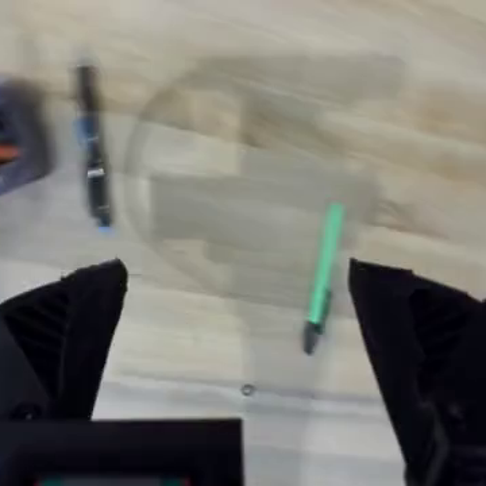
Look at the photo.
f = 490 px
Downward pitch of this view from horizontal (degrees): 74
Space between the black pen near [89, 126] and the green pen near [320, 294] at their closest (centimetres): 18.2
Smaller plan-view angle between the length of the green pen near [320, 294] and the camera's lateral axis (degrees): 81
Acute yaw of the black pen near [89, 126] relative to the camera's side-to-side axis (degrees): 87
